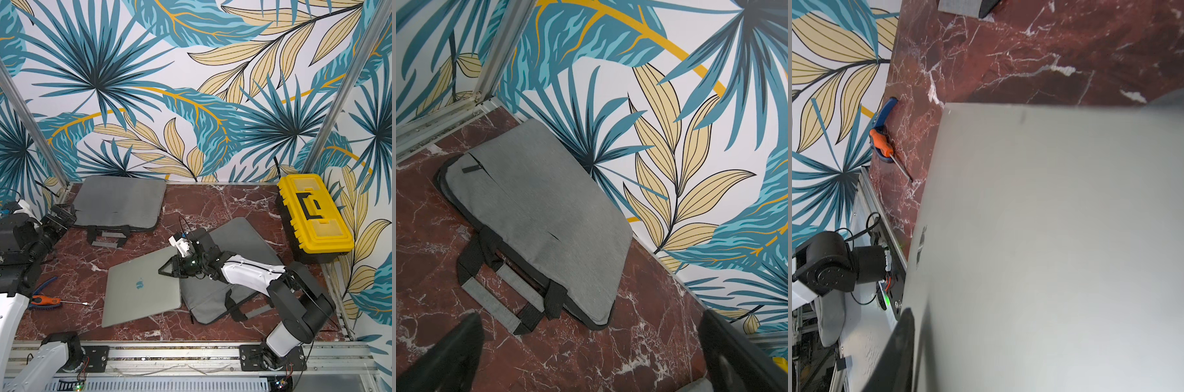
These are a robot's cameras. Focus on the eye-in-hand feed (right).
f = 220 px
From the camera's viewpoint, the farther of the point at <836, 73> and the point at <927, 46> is the point at <836, 73>.
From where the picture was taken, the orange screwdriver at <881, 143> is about 41cm away.
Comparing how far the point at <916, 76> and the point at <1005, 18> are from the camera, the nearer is the point at <1005, 18>.
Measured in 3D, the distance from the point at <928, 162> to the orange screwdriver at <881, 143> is 16cm.
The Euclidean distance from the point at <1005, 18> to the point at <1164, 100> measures 16cm.
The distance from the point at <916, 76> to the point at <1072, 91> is 28cm.
